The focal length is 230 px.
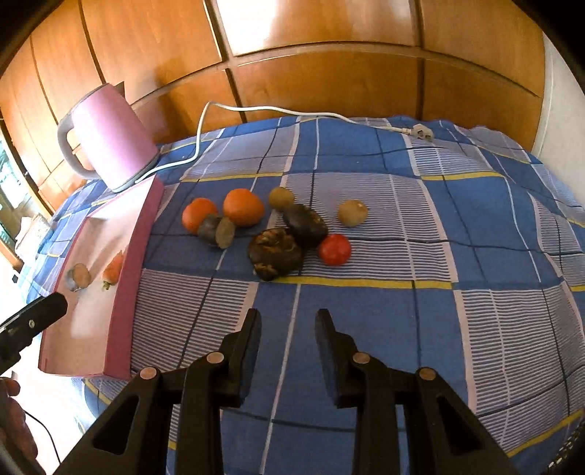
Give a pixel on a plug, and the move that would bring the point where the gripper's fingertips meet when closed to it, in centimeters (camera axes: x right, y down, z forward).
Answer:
(422, 132), offset (21.5, -23.3, 14.4)

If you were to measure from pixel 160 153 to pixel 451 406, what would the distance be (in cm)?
61.0

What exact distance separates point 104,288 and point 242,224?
194mm

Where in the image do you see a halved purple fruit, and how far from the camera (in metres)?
(218,230), 0.196 metres

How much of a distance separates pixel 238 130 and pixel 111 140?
0.890 ft

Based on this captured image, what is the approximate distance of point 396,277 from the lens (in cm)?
16.6

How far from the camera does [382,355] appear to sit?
0.13m

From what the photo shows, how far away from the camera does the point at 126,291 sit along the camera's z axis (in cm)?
17.7

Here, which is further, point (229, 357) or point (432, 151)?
point (432, 151)

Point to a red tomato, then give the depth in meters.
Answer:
[335, 249], 0.171 meters

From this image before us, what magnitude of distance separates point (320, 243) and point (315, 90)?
372 millimetres

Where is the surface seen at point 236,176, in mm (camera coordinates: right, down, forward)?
(-73, -111, 297)

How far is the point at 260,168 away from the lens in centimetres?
30.1

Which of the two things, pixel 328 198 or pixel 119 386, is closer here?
pixel 119 386

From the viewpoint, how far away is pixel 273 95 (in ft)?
1.27

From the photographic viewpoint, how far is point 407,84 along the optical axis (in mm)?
303

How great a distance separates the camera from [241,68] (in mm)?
338

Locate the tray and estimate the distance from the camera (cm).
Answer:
[133,255], 20.1 cm

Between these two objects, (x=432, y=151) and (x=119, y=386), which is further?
(x=432, y=151)

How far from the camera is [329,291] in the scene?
16.9 cm

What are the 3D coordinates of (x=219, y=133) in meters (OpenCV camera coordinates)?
(-0.148, -0.262, 0.418)
